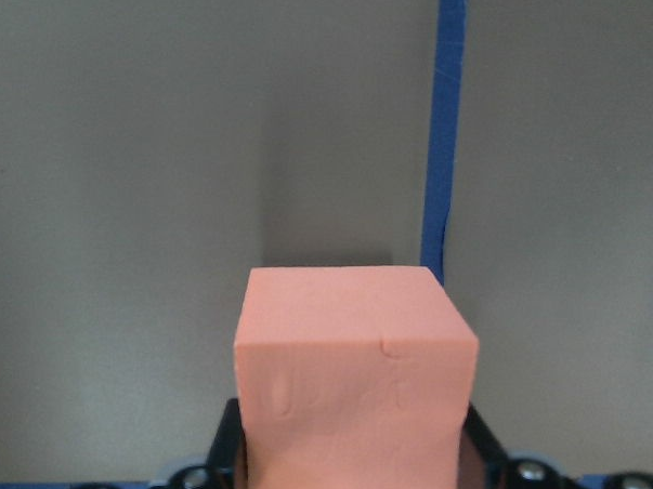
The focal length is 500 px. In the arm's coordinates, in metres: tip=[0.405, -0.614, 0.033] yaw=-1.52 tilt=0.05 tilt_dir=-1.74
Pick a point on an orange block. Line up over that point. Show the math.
Orange block: at (355, 358)
Going straight down, the gripper lands at: (346, 422)
Offset right in the image ≈ -0.002 m
Offset up in the image ≈ 0.034 m
Image right, in the arm's axes = (cos(yaw), sin(yaw)) = (cos(-1.52), sin(-1.52)) = (0.051, -0.999)
Image up, in the arm's axes = (-sin(yaw), cos(yaw)) = (0.999, 0.051)
Move = offset right · image right + offset up · image up = -0.002 · (0.051, -0.999) + 0.034 · (0.999, 0.051) = (0.034, 0.004) m
Goal = tip + move = (0.405, -0.614) + (0.034, 0.004) = (0.439, -0.610) m
Distance to move = √(0.034² + 0.004²) = 0.034 m
Lined up before the move (within 0.02 m)? 0.034 ≥ 0.02, so no
